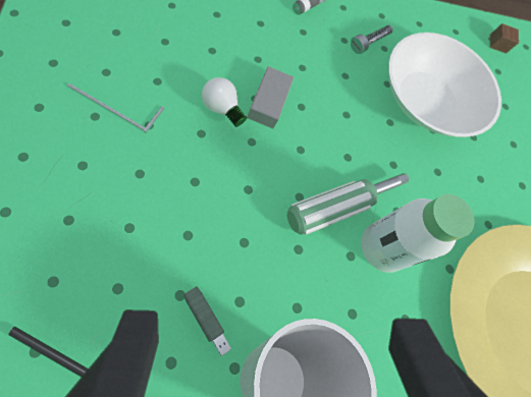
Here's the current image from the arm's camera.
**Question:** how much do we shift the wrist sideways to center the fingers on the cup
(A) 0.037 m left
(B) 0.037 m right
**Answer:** B

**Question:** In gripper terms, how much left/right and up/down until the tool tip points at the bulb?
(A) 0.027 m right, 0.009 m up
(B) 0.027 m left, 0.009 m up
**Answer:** B

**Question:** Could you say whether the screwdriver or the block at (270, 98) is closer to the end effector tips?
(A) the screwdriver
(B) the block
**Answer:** A

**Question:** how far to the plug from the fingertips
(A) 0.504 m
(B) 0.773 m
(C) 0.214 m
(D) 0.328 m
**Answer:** C

